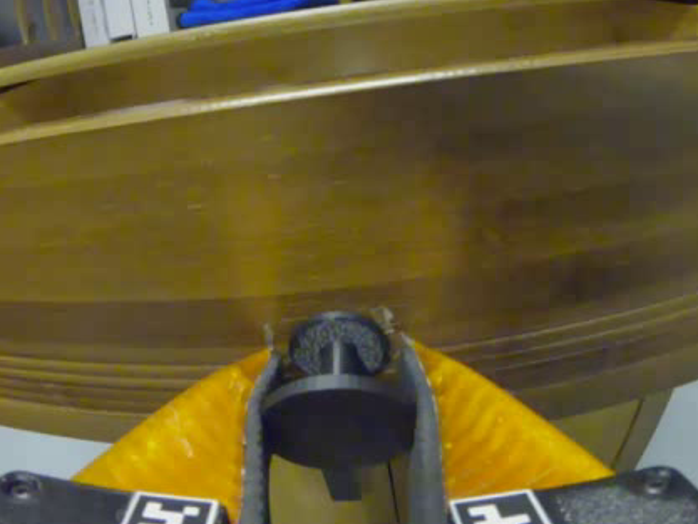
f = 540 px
**Is the camera more than 6cm away from the round dark knob at pixel [337, 385]?**
yep

**Quick one: depth of pixel [138, 161]? (in cm) No need to be exact.**
12

**What distance separates pixel [275, 305] from the camera? (in cm) No need to be exact.**
15

**Can you tell how far pixel [96, 223] is from the camera? (in cm) No need to be exact.**
13

**Depth to pixel [196, 263], please. (in cm) No need to be exact.**
14

**So how far away from us is pixel [226, 307] in this picture? (in cm) No need to be exact.**
15

**Can you measure the round dark knob at pixel [337, 385] to pixel [196, 263]? (in cm) No need to be exact.**
6

